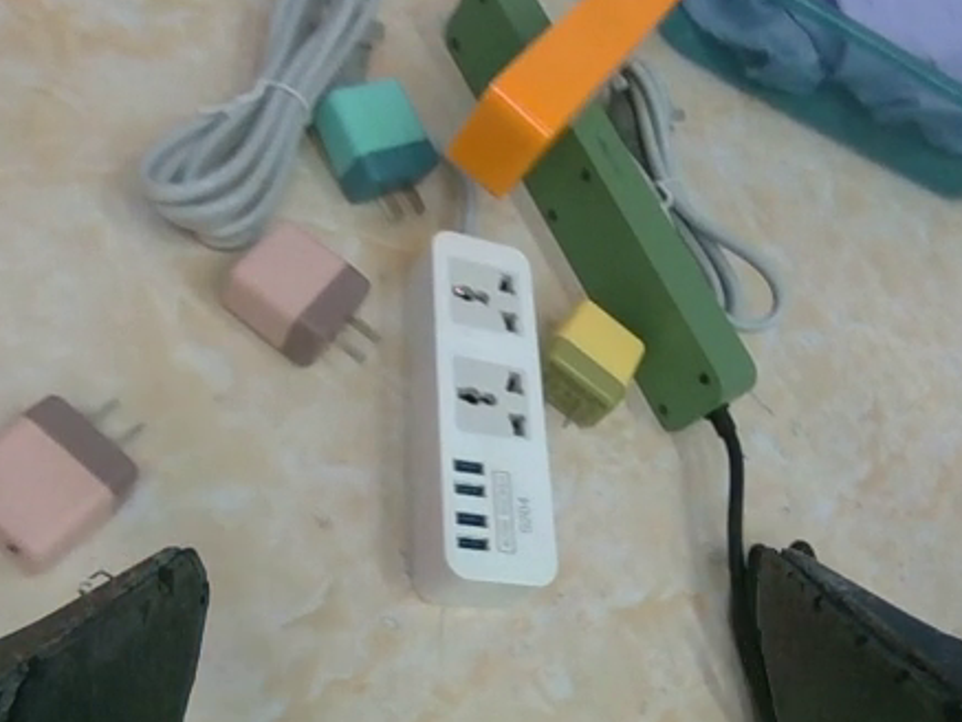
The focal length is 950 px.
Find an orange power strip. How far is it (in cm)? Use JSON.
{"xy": [555, 75], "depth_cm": 38.6}
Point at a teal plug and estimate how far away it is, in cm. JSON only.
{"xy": [381, 152], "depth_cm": 42.1}
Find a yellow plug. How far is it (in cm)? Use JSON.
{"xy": [595, 351], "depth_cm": 43.0}
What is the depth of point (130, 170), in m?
0.396
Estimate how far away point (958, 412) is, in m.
0.577
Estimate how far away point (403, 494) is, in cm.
38.9
